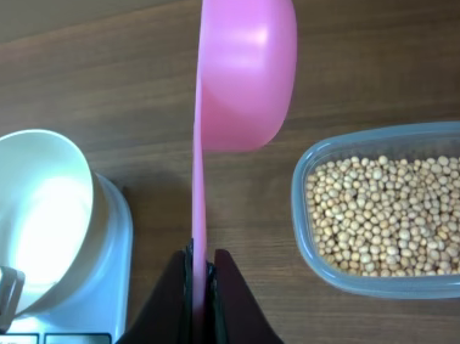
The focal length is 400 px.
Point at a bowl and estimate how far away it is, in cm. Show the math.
Location: (420, 141)
Edges: (417, 124), (432, 298)
Apparent size = √((432 - 417)² + (298 - 124)²) = 175 px
True size ≈ 12.2 cm
Distance from the camera = focal length × true size / apparent size = 400 × 12.2 / 175 = 27.9 cm
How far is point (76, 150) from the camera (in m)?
0.34
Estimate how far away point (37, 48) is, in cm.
60.2
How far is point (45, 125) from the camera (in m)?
0.51
